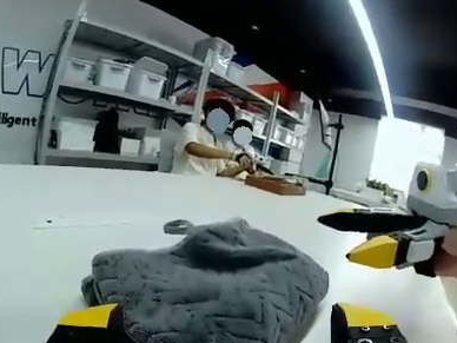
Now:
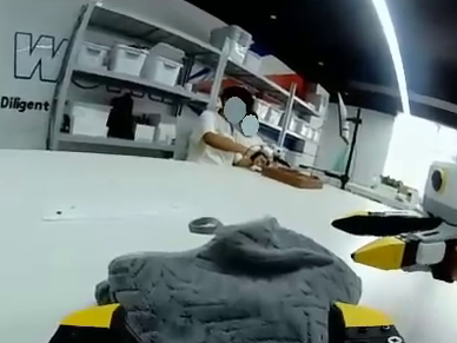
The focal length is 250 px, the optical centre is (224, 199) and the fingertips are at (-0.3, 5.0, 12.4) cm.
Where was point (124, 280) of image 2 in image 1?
[104, 270]
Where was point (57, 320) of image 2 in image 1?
[53, 319]
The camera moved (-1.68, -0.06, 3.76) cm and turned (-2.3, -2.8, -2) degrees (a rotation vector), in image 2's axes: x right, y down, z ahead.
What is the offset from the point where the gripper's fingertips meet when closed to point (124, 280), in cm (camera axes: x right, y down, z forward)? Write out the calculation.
Match in image 1: (104, 270)
Lens distortion: too large to triangulate
Depth ≈ 18.6 cm
Right of the camera ≈ -8.2 cm
Down from the camera ≈ 6.6 cm
Offset = (right, down, depth) − fingertips = (-8.2, 6.6, 18.6) − (-0.3, 5.0, 12.4) = (-7.9, 1.6, 6.2) cm
Would closing now pinch that exact spot? no
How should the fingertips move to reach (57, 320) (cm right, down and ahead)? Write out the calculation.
Match in image 1: (53, 319)
Lens distortion: noticeable, but triangulation still works here
Corrected for the turn = (53, 319) rotated by (2.3, 2.8, 2) degrees = (69, 298)
Disparity in y = 298 − 320 = -22 px
Pixels from centre = 298 − 199 = 99 px
Depth = (focal length × move down − pixels from centre × move ahead) ÷ disparity = (250 × (-0.06) − 99 × 3.76) ÷ (-22) = (-15 − 372.24) ÷ (-22) = -387.24 ÷ (-22) = 17.6 cm
Right of the camera ≈ -15.8 cm
Down from the camera ≈ 11.4 cm
Offset = (right, down, depth) − fingertips = (-15.8, 11.4, 17.6) − (-0.3, 5.0, 12.4) = (-15.5, 6.4, 5.2) cm
Would closing now pinch that exact spot? no
